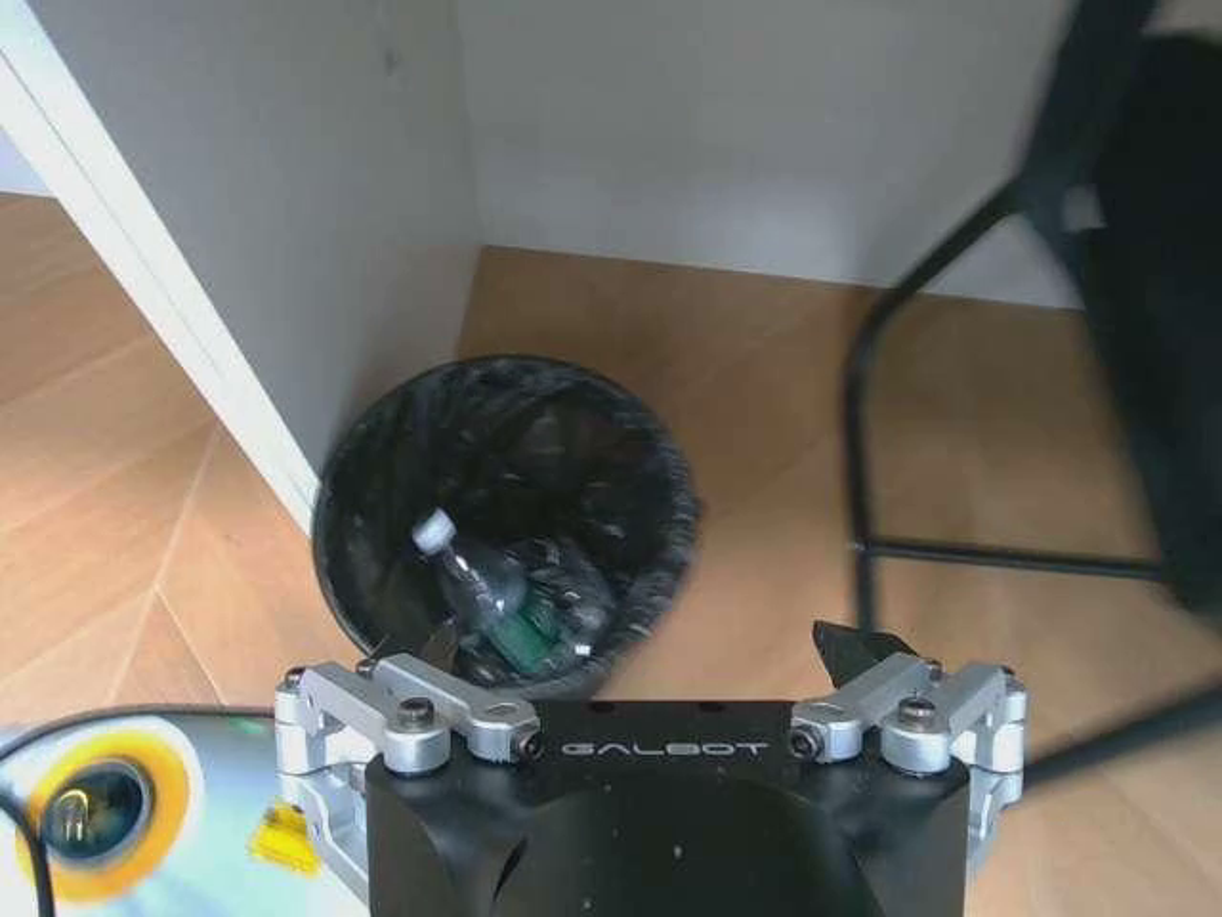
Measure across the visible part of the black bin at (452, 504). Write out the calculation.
Real size ≈ 25.1 cm
Opposite edges: (324, 470), (686, 566)
Size in pixels = sqrt((686 - 324)^2 + (566 - 470)^2) = 375 px
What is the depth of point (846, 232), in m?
0.885
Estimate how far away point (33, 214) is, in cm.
99.3
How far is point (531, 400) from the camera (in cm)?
57.1
